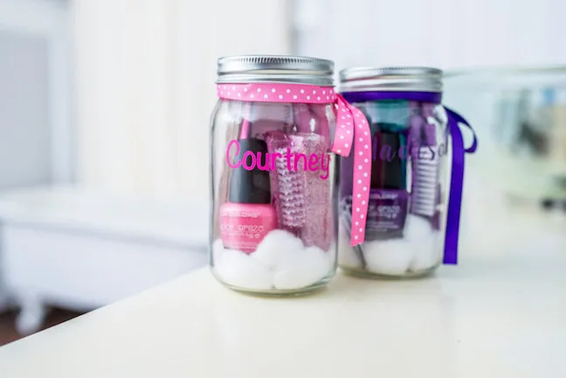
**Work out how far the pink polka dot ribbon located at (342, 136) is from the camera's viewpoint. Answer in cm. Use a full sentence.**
The camera sees the pink polka dot ribbon located at (342, 136) at a depth of 51.5 centimeters.

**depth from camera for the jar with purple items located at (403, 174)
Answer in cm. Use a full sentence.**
In this image, the depth of the jar with purple items located at (403, 174) is roughly 55.8 centimeters.

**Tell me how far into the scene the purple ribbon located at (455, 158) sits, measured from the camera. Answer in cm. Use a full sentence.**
The z-distance from the camera to the purple ribbon located at (455, 158) is 57.1 centimeters.

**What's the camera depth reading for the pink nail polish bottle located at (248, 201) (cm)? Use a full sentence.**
The range from the camera to the pink nail polish bottle located at (248, 201) is 50.7 centimeters.

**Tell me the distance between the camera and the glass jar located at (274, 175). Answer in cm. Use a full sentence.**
Along the camera's viewing axis, the glass jar located at (274, 175) is 50.7 centimeters out.

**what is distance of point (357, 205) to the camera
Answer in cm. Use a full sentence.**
From the viewpoint of this photo, point (357, 205) is 53.1 centimeters away.

